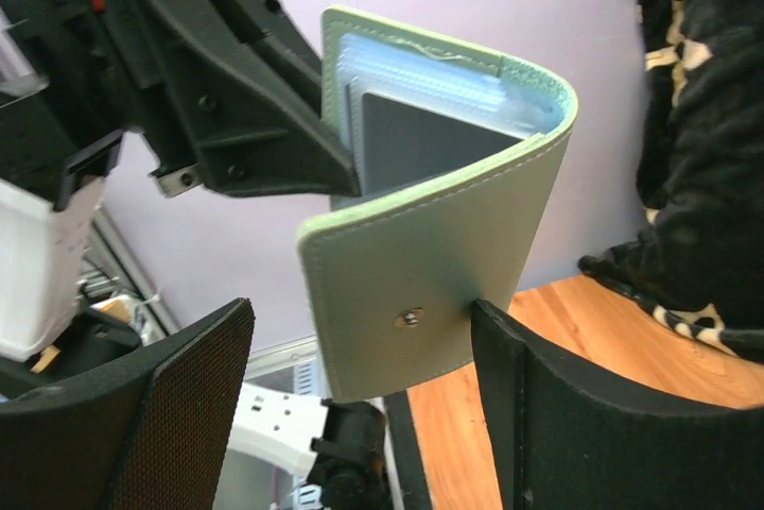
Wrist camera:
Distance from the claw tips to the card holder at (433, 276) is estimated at four centimetres.
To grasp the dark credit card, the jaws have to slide right.
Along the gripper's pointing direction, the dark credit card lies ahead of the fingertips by three centimetres.
